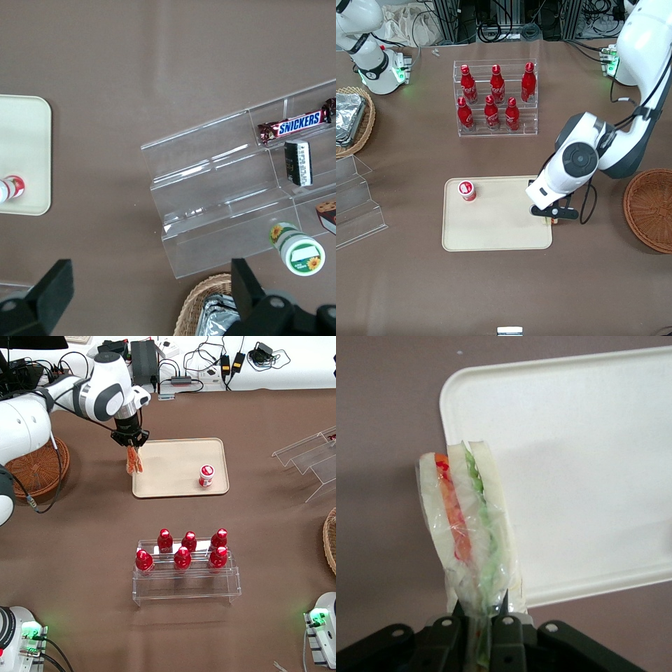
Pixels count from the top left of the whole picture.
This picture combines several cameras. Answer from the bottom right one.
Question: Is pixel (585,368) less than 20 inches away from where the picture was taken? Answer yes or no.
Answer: Yes

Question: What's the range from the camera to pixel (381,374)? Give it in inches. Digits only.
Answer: 10.4

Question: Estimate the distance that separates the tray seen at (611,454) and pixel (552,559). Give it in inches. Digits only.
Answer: 5.4

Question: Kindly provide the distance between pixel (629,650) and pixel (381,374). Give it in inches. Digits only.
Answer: 17.7

